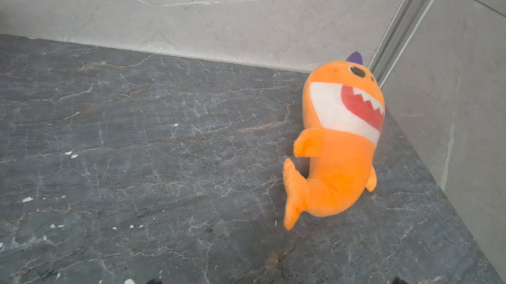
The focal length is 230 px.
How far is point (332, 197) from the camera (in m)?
0.227
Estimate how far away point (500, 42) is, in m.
0.326
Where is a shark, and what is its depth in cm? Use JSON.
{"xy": [337, 163], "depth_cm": 24.6}
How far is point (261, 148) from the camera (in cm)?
30.9
